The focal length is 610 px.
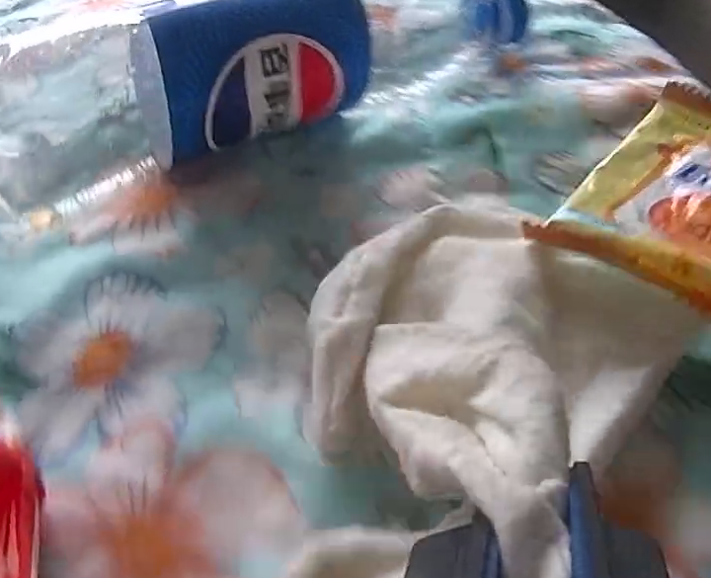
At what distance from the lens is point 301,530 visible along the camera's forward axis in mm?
141

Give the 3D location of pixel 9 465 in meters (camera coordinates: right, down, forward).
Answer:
(-0.082, 0.036, 0.119)

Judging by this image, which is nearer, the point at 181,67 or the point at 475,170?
the point at 181,67

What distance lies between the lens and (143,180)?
0.22 meters

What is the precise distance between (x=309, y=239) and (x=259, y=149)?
0.175ft

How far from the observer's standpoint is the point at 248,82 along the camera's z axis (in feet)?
0.65

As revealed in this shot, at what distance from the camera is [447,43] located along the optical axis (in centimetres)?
29.0

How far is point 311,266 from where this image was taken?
199 mm

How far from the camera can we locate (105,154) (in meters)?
0.23

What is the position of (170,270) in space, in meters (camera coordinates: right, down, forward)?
(-0.061, -0.007, 0.193)

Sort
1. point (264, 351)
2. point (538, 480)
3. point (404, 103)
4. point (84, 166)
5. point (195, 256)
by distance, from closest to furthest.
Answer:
point (538, 480) < point (264, 351) < point (195, 256) < point (84, 166) < point (404, 103)

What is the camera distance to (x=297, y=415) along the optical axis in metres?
0.16

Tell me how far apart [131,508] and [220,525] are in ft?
0.08

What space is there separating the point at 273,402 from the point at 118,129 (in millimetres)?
142

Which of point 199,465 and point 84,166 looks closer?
point 199,465

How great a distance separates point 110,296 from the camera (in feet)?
0.61

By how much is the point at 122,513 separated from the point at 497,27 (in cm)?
25.5

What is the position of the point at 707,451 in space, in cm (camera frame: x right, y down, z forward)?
(10.6, 5.0, 15.9)

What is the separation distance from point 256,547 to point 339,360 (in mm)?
50

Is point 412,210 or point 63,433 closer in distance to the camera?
point 63,433

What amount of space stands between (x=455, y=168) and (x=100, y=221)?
138mm

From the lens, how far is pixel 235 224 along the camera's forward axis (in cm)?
20.9

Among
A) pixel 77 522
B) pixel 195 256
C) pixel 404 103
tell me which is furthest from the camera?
pixel 404 103
